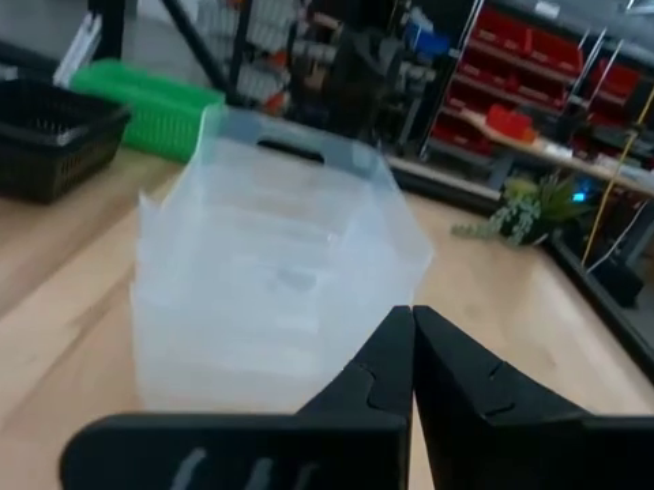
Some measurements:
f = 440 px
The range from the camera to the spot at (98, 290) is 32 cm.
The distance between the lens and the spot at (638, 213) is 266 cm.
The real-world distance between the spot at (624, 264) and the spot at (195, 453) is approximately 326 cm.
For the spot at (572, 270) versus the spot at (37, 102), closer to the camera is the spot at (37, 102).
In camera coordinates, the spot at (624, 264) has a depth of 267 cm.
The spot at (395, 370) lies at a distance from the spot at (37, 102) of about 53 cm.
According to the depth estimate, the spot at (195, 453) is 4 cm from the camera.
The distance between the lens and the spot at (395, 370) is 7 cm.
